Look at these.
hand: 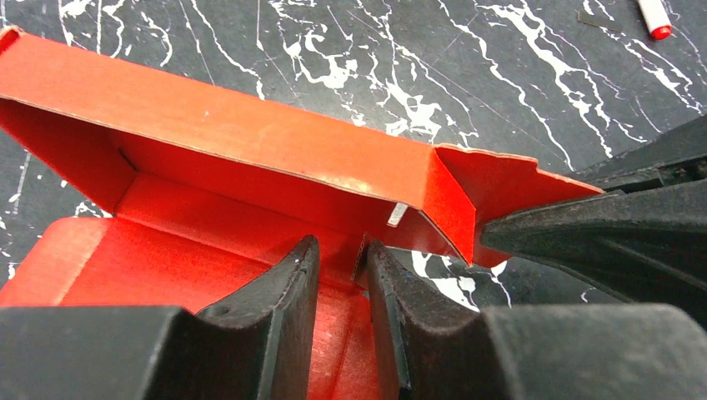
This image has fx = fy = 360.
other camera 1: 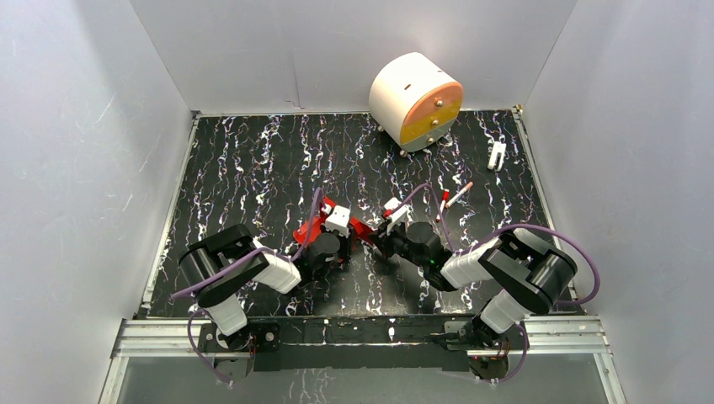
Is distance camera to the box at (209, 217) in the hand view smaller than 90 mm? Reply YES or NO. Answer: NO
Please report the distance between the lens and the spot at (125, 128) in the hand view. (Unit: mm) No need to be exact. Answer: 89
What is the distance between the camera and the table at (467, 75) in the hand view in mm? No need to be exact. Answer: 209
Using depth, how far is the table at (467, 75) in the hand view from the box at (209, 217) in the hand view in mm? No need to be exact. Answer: 162
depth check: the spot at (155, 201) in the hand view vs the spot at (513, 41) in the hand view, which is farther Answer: spot at (513, 41) in the hand view
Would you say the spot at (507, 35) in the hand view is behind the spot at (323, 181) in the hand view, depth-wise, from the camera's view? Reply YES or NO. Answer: YES
